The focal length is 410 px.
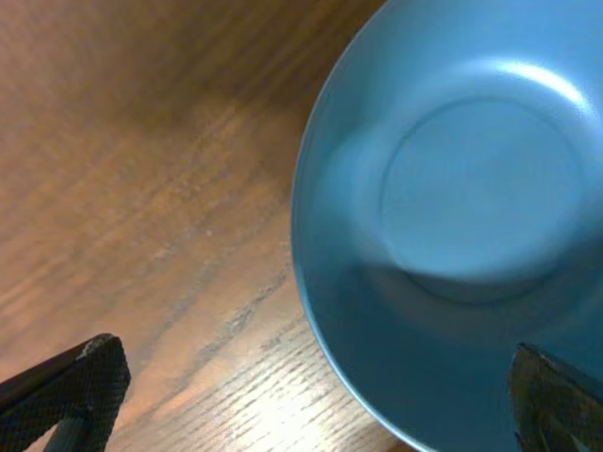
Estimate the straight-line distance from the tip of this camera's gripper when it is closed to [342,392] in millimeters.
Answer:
110

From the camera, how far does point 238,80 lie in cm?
17.3

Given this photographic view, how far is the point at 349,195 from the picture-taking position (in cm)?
17.1

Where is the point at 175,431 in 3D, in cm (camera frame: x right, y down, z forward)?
(-6.1, 9.9, 19.8)

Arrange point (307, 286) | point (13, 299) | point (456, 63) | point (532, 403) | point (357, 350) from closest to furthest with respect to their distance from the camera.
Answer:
point (532, 403), point (307, 286), point (357, 350), point (456, 63), point (13, 299)

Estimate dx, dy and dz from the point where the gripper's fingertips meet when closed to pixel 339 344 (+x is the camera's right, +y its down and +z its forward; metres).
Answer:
(0.010, 0.004, 0.036)

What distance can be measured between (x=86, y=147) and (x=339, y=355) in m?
0.139

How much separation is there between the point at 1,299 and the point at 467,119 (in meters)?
0.224

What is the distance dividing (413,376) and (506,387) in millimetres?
42

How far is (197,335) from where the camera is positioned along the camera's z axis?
190 mm

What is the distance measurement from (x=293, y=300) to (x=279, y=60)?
0.105 meters

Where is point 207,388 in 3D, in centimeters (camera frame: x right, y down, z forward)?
(-4.4, 7.7, 19.4)

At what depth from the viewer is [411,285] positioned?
185mm

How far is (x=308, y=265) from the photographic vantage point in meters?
0.124

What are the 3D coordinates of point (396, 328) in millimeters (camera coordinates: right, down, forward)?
(41, 44, 175)

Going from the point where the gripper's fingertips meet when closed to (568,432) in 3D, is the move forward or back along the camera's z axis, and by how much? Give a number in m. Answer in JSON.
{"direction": "back", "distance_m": 0.021}

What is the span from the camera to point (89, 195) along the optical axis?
0.595 ft

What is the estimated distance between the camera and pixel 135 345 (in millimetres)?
191

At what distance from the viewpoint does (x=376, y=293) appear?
177 mm

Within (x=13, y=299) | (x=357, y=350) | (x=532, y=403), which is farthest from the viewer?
(x=13, y=299)

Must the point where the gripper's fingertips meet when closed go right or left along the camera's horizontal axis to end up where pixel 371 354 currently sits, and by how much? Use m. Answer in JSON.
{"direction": "right", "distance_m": 0.023}

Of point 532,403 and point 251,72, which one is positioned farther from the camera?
point 251,72

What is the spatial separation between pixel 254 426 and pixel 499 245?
0.143 meters

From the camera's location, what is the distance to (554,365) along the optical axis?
77 millimetres

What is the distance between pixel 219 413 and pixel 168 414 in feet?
0.079

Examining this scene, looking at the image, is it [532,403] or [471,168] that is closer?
[532,403]

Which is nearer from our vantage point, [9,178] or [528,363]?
[528,363]
